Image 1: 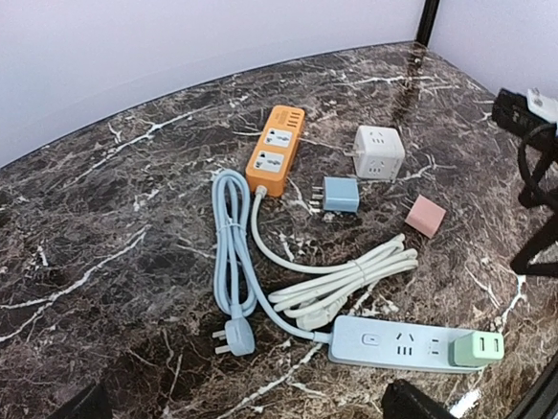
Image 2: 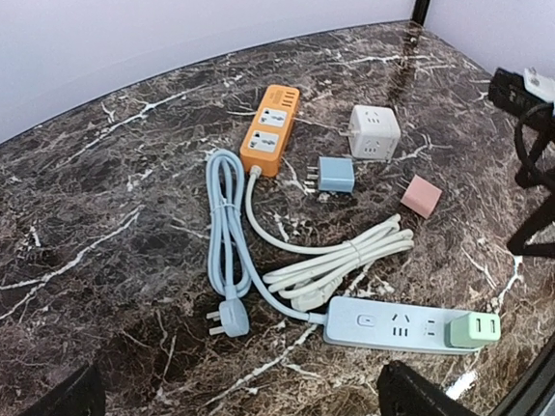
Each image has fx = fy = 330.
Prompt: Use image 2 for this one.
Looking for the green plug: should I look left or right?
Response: right

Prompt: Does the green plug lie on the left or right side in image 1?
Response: right

